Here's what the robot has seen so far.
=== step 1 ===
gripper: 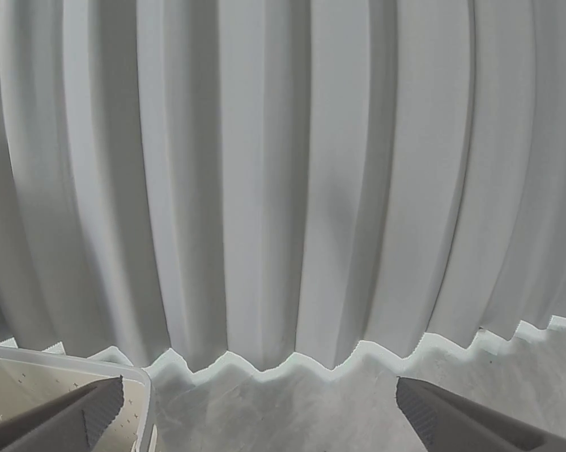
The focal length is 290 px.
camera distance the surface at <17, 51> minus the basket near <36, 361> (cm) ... 8.7
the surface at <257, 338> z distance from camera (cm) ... 76.3
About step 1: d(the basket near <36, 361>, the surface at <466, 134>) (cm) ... 99.1
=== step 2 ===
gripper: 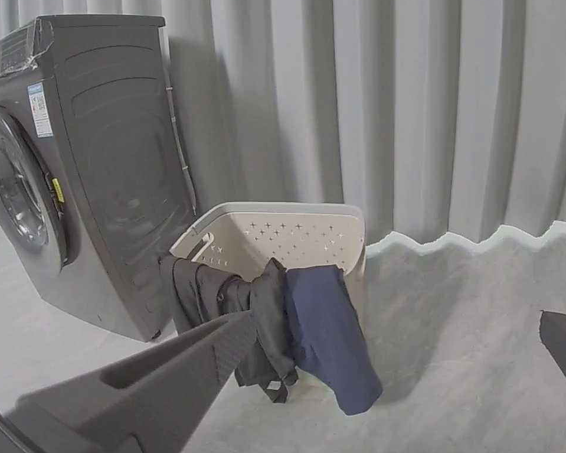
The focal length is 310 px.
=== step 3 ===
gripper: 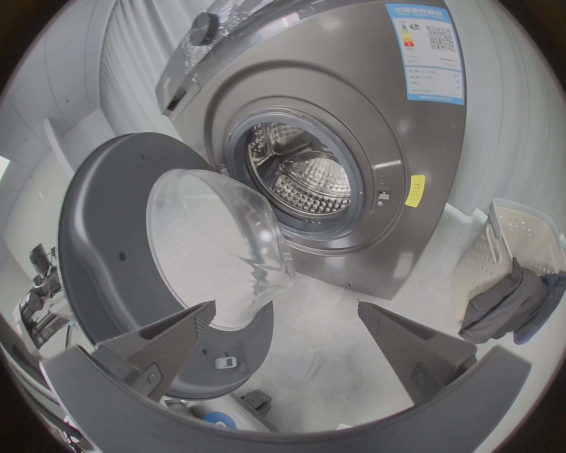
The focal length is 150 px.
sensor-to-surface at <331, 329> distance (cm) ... 48.0
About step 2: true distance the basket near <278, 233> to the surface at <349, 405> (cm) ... 41.8
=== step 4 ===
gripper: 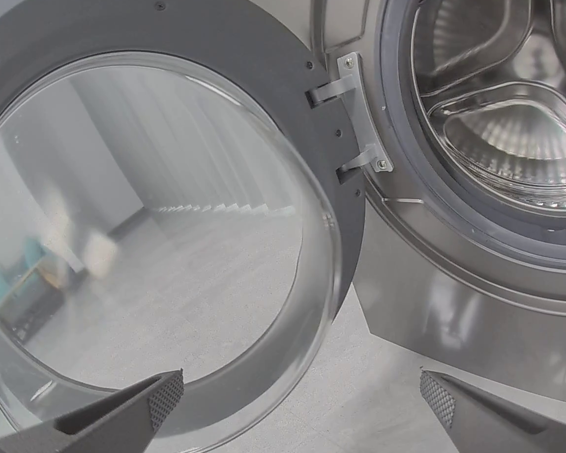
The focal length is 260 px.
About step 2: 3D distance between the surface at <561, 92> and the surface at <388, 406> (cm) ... 98.8
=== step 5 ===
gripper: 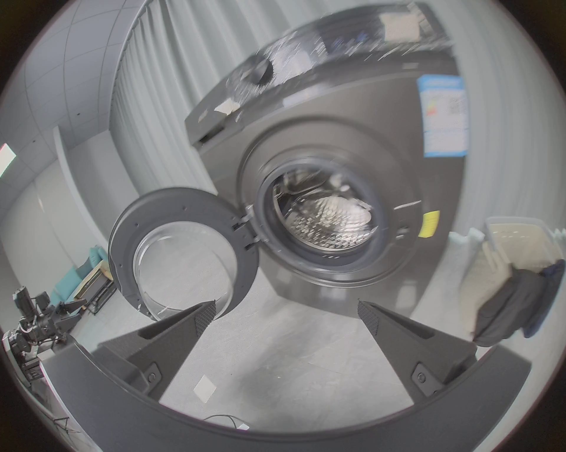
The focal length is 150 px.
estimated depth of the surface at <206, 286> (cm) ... 100.3
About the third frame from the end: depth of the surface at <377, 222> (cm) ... 24.9
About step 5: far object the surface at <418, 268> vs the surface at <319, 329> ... surface at <319, 329>
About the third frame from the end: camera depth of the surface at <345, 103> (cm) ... 14.5
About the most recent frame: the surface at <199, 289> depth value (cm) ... 100.9
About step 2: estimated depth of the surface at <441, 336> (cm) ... 71.6
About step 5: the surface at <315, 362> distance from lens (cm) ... 44.7
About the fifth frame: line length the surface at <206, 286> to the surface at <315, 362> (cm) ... 87.7
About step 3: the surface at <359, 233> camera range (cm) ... 29.4
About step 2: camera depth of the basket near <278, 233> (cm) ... 78.8
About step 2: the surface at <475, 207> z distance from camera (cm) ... 89.3
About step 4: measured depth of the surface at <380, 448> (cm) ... 32.7
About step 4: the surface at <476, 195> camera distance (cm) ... 25.2
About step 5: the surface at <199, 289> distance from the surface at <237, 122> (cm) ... 113.8
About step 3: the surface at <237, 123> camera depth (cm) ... 24.2
